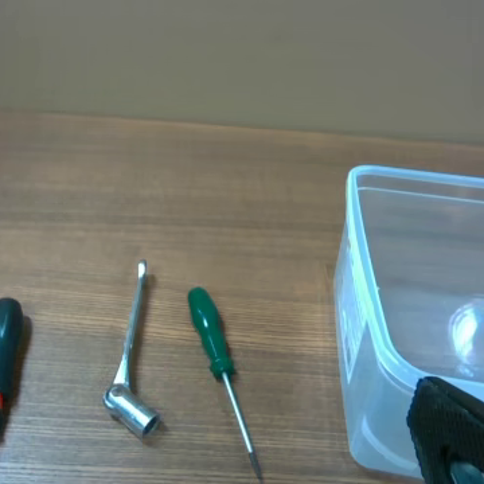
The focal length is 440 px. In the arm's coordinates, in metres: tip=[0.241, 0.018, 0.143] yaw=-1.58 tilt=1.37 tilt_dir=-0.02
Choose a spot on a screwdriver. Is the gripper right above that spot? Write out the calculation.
Screwdriver: pixel (202, 308)
Spot straight below the gripper: below the image
Error right in the image ≈ 0.004 m
Error up in the image ≈ 0.162 m
Image right, in the arm's axes = (cos(yaw), sin(yaw)) = (cos(-1.58), sin(-1.58)) = (-0.009, -1.000)
Image up, in the arm's axes = (-sin(yaw), cos(yaw)) = (1.000, -0.009)
Move = error right × image right + error up × image up = 0.004 × (-0.009, -1.000) + 0.162 × (1.000, -0.009) = (0.162, -0.005) m
Goal = tip + move = (0.241, 0.018) + (0.162, -0.005) = (0.403, 0.013) m
Distance to move = √(0.162² + (-0.005)²) = 0.162 m
Lined up (within 0.02 m)? 0.162 ≥ 0.02, so no
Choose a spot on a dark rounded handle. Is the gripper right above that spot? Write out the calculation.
Dark rounded handle: pixel (6, 323)
Spot straight below the gripper: below the image
Error right in the image ≈ -0.123 m
Error up in the image ≈ 0.135 m
Image right, in the arm's axes = (cos(yaw), sin(yaw)) = (cos(-1.58), sin(-1.58)) = (-0.009, -1.000)
Image up, in the arm's axes = (-sin(yaw), cos(yaw)) = (1.000, -0.009)
Move = error right × image right + error up × image up = -0.123 × (-0.009, -1.000) + 0.135 × (1.000, -0.009) = (0.136, 0.122) m
Goal = tip + move = (0.241, 0.018) + (0.136, 0.122) = (0.377, 0.140) m
Distance to move = √(0.136² + 0.122²) = 0.183 m
Lined up (within 0.02 m)? 0.183 ≥ 0.02, so no
